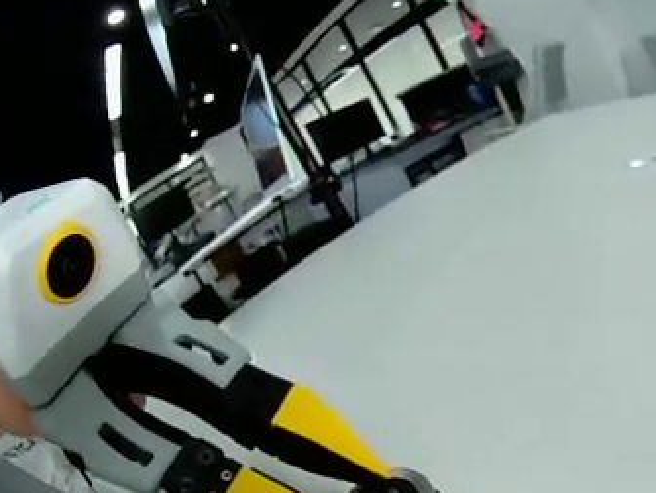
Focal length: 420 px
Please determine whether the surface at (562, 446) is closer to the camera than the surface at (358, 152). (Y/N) Y.
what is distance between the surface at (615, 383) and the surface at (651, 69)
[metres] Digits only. 2.25
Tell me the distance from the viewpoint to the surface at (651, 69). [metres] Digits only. 1.51
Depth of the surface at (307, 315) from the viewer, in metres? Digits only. 0.42
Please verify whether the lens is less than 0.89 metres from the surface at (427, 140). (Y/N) N.
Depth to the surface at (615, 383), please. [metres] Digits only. 0.13
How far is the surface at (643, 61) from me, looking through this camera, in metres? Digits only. 1.53
